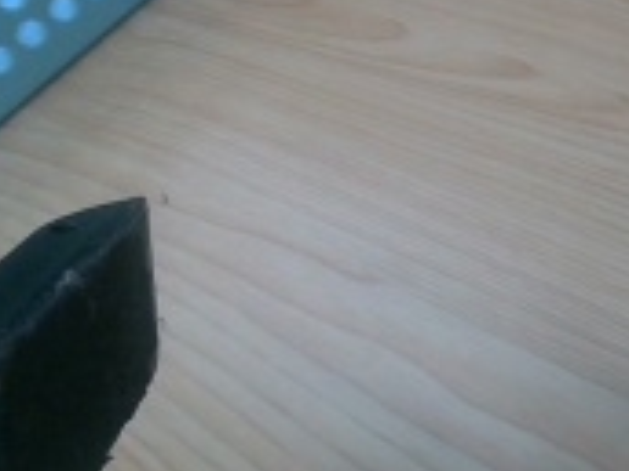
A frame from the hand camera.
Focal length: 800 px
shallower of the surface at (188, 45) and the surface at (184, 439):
The surface at (184, 439)
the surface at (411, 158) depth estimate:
244 millimeters
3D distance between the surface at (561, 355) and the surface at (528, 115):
85 millimeters
